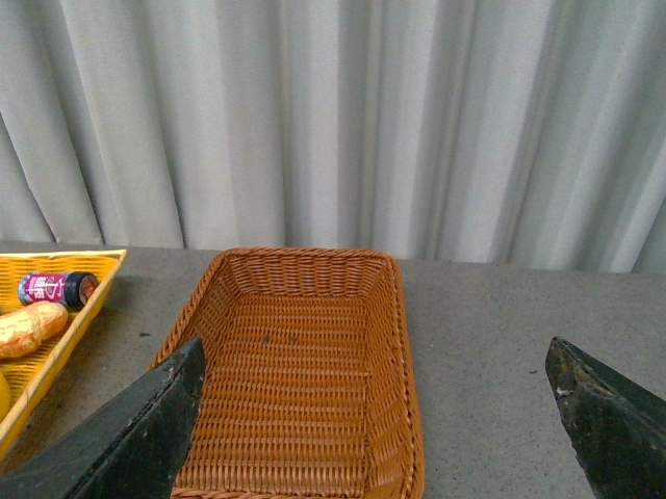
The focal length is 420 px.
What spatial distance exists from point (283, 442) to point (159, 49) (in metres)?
0.523

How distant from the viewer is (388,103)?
1.959ft

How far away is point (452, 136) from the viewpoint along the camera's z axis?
62.4 cm

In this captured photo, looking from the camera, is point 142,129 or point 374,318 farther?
point 142,129

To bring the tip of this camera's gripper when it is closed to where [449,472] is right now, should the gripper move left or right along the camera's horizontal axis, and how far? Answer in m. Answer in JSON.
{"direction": "right", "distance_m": 0.095}

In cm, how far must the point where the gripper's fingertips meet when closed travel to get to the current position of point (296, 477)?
30.2

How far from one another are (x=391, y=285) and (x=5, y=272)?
1.749 feet

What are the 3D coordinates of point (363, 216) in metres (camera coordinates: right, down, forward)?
(0.050, -0.063, 0.695)

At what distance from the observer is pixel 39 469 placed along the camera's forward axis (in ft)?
0.198

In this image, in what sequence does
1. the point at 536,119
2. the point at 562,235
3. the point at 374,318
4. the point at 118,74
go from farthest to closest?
1. the point at 562,235
2. the point at 536,119
3. the point at 118,74
4. the point at 374,318

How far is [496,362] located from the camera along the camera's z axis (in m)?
0.484

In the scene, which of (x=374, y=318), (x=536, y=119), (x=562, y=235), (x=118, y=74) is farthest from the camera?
(x=562, y=235)

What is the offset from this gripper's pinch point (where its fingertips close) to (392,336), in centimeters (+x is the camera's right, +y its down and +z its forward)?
(5.4, 6.3, 33.3)

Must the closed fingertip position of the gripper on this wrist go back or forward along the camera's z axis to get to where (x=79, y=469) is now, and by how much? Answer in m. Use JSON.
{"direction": "back", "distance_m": 0.040}

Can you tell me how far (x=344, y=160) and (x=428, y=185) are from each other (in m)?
0.137

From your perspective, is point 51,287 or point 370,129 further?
point 370,129

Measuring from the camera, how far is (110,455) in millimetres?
64

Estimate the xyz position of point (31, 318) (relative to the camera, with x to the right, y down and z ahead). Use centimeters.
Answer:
(-34.4, 7.3, 46.8)

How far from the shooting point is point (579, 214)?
2.055 ft

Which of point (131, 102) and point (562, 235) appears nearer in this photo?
point (131, 102)

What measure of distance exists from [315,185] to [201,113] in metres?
0.194

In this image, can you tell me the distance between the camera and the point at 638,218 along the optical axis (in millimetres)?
614

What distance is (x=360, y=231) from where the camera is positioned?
0.706m

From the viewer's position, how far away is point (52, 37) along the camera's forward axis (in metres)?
0.560

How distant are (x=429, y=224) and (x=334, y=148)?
0.209m

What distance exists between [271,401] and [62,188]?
505mm

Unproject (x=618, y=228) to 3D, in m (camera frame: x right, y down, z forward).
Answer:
(0.445, -0.041, 0.642)
